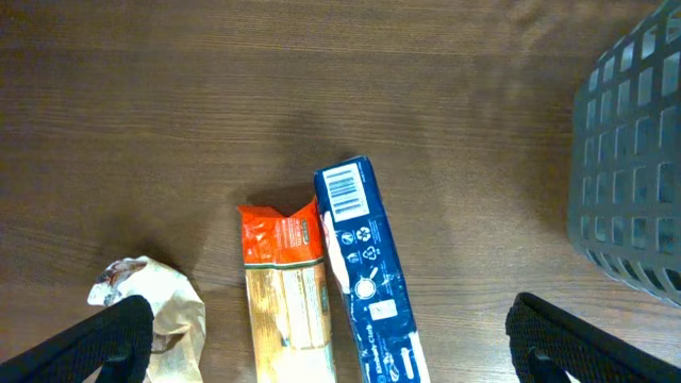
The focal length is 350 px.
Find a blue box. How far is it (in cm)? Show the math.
Pixel: (363, 251)
Endpoints: (339, 284), (400, 267)
Apparent span = √((400 − 339)² + (284 − 267)²) = 63 px
True span ≈ 5.4 cm
Depth = focal length × true span ÷ apparent span = 350 × 5.4 ÷ 63 = 30.0 cm
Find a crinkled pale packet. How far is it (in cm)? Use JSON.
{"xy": [133, 277], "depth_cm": 33.1}
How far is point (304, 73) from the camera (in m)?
0.388
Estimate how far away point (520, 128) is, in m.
0.369
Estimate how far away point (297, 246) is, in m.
0.332
